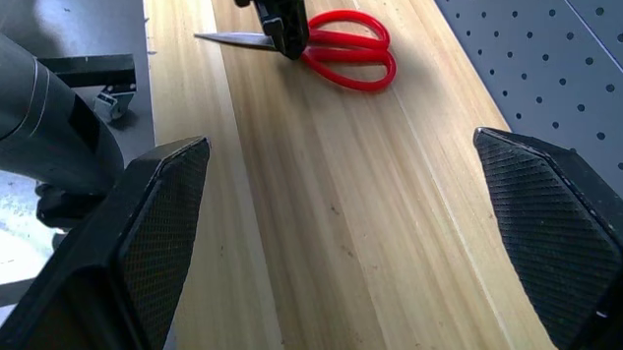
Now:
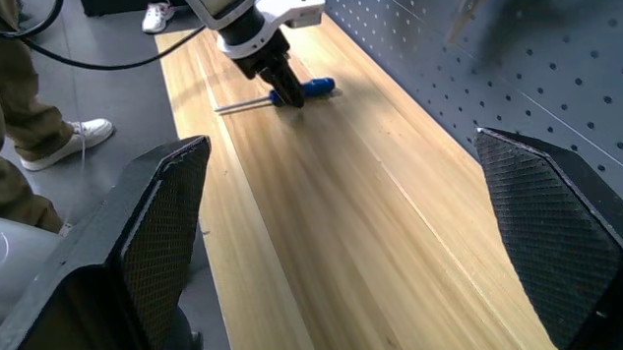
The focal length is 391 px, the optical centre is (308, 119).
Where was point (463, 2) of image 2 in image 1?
out of view
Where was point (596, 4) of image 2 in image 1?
out of view
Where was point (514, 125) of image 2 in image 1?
[528, 24]
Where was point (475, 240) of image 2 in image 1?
[447, 133]
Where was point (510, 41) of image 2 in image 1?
out of view
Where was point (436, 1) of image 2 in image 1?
out of view
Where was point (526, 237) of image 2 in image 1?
on the gripper
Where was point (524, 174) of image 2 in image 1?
on the gripper
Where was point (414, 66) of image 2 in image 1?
out of view
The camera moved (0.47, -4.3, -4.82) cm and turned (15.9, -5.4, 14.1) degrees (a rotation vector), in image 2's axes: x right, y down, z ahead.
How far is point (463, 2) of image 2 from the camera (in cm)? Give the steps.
In image 1: out of view, so can't triangulate
Depth by eye ≈ 39.4 cm
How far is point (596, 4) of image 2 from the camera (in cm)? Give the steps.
In image 1: out of view, so can't triangulate
Depth by eye ≈ 27.5 cm
